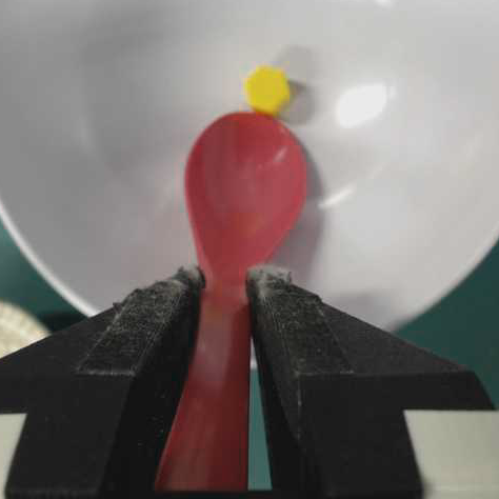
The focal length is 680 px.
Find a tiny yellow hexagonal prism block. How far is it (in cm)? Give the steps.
Pixel: (267, 91)
Endpoints: (243, 84), (290, 96)
Apparent size = √((290 - 243)² + (96 - 84)²) = 49 px
Physical size ≈ 1.5 cm
Depth = focal length × physical size / apparent size = 680 × 1.5 / 49 = 20.8 cm
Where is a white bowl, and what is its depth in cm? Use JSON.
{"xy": [91, 151], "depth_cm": 21.2}
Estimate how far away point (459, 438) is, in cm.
7.2
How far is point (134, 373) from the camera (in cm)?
9.0
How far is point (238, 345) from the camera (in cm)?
13.3
